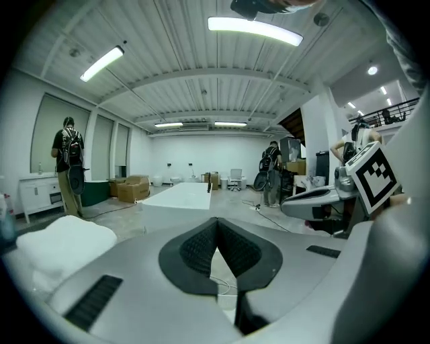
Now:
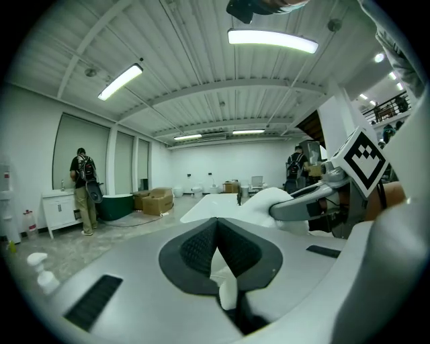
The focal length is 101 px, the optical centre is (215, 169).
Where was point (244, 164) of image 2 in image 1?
[224, 156]
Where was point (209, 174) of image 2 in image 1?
[190, 164]
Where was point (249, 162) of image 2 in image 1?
[230, 155]
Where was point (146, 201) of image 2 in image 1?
[120, 188]
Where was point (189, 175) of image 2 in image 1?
[169, 165]
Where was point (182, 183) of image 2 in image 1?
[161, 172]
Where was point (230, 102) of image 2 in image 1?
[212, 91]
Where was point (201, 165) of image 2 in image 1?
[181, 155]
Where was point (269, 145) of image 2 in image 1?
[251, 140]
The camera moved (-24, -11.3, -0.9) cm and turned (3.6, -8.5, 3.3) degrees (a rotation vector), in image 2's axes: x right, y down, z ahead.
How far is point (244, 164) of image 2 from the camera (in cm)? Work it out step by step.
Match in image 1: (224, 156)
Lens distortion: small
With the camera's turn undone = (224, 156) rotated by (-3.6, 8.5, -3.3) degrees = (239, 161)
Disparity in x = 239 - 244 = -5 px, too small to triangulate
Estimated depth: about 481.9 cm
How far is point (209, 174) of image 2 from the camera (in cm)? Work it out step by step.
Match in image 1: (190, 164)
Lens distortion: small
With the camera's turn undone = (190, 164) rotated by (-3.6, 8.5, -3.3) degrees = (205, 171)
Disparity in x = 205 - 209 = -4 px, too small to triangulate
Estimated depth: about 508.6 cm
